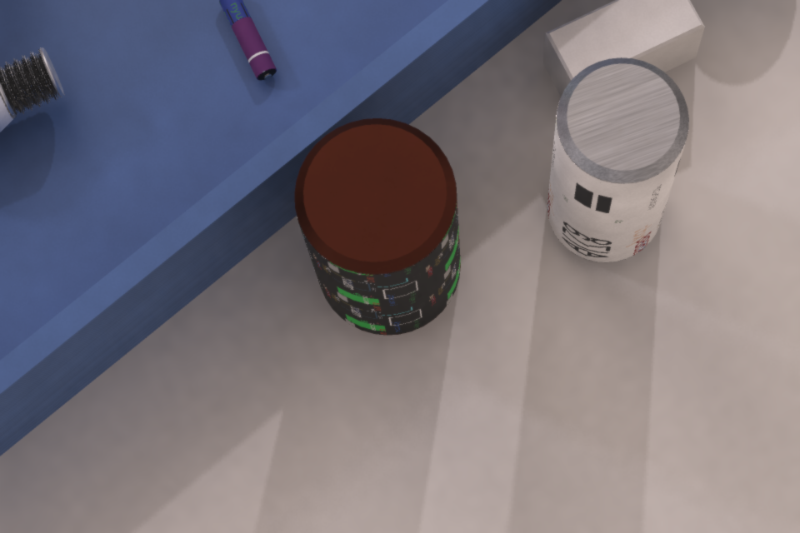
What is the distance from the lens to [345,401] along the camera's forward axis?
90.4 centimetres

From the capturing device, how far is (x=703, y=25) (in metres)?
0.90

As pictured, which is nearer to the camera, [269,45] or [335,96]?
[335,96]

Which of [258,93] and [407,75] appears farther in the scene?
[258,93]

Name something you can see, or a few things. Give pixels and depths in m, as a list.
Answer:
- can [615, 157]: 0.787 m
- block [625, 36]: 0.897 m

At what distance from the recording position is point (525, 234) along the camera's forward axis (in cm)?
92.0

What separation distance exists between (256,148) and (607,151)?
20.9 centimetres

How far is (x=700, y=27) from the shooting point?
0.90 metres

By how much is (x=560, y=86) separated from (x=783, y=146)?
108 mm

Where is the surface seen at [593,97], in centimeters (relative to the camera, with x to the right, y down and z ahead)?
(7.8, -6.8, 79.4)

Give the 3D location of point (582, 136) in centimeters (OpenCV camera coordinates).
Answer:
(7.3, -5.2, 79.0)

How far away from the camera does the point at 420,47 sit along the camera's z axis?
2.839 ft

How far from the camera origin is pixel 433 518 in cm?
88.9

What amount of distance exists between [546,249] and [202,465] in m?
0.19

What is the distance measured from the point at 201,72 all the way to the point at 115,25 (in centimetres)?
4.9

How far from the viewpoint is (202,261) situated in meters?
0.88

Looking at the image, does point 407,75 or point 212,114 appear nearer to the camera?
point 407,75

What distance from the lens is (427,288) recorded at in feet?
2.77
